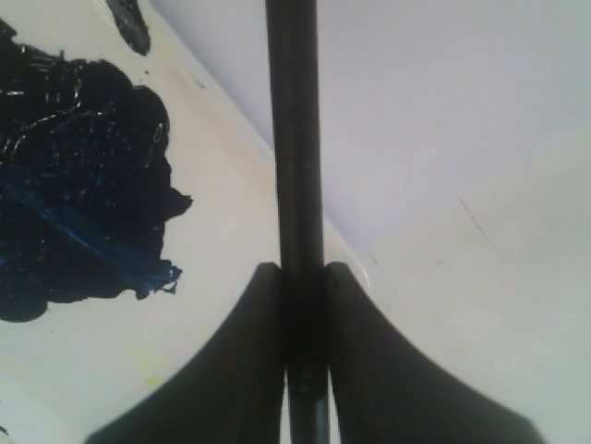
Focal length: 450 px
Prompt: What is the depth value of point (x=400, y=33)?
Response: 0.152 metres.

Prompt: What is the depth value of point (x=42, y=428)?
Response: 0.227 metres.

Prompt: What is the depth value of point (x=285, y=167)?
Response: 0.102 metres.

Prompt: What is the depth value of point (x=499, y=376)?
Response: 0.196 metres.

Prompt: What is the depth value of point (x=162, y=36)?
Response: 0.157 metres.

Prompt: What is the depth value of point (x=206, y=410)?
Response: 0.063 metres.

